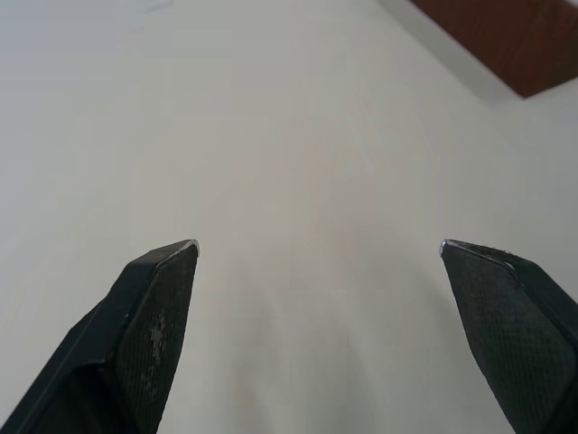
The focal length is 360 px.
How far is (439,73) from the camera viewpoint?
0.774 feet

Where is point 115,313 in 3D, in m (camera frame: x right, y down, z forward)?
(-0.030, 0.017, 0.061)

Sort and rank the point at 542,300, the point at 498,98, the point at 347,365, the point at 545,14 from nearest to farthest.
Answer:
1. the point at 542,300
2. the point at 347,365
3. the point at 545,14
4. the point at 498,98

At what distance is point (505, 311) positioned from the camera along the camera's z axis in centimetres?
7.1

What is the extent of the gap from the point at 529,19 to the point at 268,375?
226 mm

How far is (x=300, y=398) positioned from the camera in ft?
0.449

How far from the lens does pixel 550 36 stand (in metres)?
0.187

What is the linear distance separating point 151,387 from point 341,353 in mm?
95

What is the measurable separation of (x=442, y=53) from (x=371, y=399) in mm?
226

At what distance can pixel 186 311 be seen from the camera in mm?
91

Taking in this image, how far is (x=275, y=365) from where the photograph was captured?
0.468 feet

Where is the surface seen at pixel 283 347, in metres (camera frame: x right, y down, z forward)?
(-0.003, 0.054, 0.147)

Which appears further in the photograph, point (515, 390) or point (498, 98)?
point (498, 98)

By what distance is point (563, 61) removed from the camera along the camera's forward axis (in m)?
0.199

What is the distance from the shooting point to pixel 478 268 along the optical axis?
82 millimetres

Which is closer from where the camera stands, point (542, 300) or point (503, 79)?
point (542, 300)

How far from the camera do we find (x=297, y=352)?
5.75 inches

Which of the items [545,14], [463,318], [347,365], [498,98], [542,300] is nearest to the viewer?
[542,300]

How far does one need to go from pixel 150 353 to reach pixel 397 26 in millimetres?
279

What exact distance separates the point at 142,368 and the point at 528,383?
2.77 inches

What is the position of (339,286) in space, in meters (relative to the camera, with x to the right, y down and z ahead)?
(0.022, 0.031, 0.158)

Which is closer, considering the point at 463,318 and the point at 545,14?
the point at 463,318
